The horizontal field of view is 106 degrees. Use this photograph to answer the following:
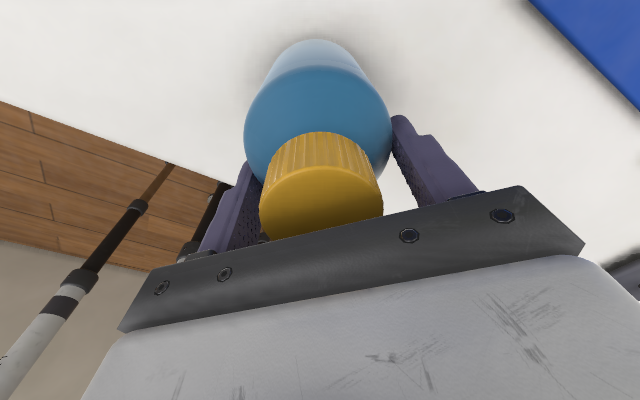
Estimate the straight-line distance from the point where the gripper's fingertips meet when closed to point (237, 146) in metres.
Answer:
0.124

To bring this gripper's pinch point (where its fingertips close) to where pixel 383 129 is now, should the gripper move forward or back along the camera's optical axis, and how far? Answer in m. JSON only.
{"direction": "back", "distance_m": 0.036}

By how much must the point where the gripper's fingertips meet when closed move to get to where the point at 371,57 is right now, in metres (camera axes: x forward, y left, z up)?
(0.042, -0.038, 0.083)

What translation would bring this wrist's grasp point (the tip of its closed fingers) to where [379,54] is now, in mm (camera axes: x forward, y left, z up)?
(41, -44, 85)

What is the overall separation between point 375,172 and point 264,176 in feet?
0.175

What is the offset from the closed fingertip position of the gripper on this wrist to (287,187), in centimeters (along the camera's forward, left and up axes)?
(-7.0, 1.3, -2.5)

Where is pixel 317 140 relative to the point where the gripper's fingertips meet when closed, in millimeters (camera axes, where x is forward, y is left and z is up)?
(-61, 3, -8)

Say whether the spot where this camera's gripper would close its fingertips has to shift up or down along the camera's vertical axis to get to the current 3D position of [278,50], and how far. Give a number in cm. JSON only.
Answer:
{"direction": "up", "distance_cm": 8.6}

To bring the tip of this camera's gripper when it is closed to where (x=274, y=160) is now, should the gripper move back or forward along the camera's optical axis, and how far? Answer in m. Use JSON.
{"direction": "back", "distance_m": 0.057}

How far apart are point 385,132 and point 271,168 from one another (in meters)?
0.058

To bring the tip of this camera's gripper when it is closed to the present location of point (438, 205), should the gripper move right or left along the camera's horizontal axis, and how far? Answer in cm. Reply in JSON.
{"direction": "right", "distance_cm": 2.8}

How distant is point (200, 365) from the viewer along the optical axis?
0.050m

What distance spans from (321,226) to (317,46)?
11.7cm

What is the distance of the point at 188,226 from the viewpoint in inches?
53.23

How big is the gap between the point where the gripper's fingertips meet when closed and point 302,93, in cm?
5.2

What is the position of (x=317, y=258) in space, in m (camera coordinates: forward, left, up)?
(0.062, 0.001, -0.015)

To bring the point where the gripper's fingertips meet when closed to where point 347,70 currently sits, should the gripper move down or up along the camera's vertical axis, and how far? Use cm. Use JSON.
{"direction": "up", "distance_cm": 2.9}

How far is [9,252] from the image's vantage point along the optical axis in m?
1.364

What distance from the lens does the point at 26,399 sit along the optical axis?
105.6 cm

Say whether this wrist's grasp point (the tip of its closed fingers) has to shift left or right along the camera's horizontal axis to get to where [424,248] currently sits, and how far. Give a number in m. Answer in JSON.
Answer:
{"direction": "right", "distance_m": 0.021}
